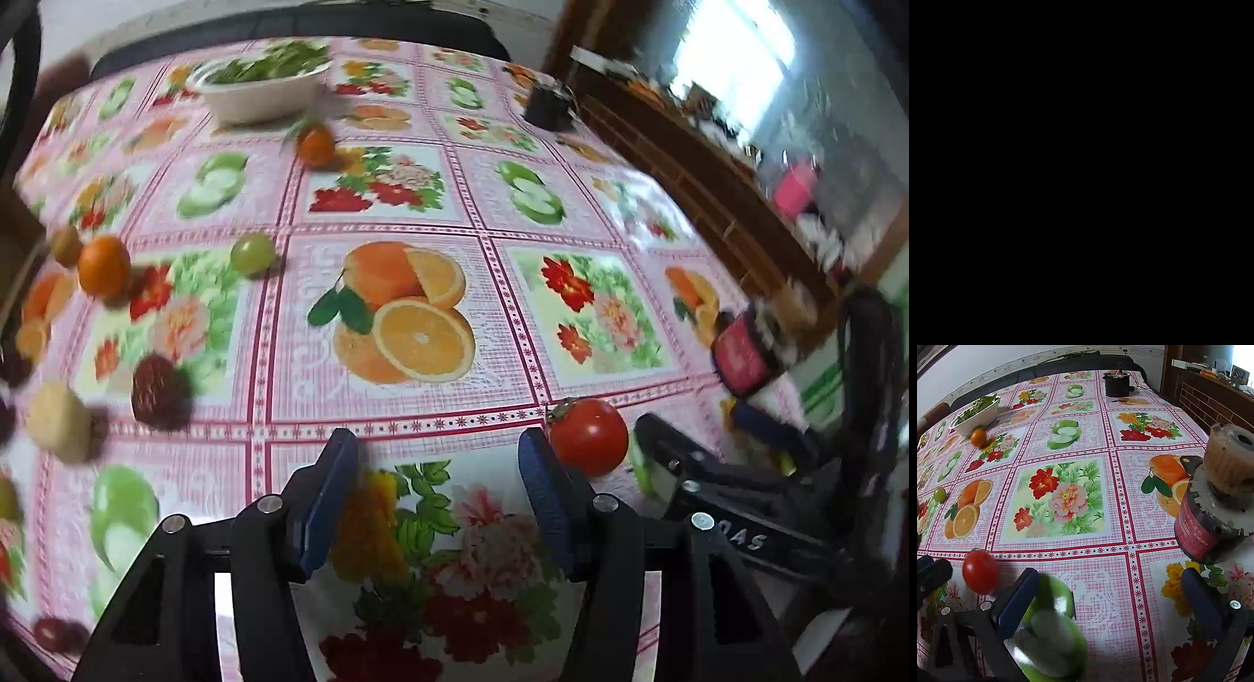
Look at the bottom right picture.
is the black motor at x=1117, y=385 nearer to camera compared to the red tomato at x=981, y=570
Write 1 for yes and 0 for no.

0

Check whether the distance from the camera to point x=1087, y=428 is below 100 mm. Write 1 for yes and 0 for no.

0

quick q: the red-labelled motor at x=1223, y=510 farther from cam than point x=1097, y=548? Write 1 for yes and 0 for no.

0

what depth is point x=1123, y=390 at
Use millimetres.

It's about 319 mm away.

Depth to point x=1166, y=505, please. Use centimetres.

13.9 cm from the camera.

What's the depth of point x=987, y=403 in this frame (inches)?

Roughly 11.3 in.

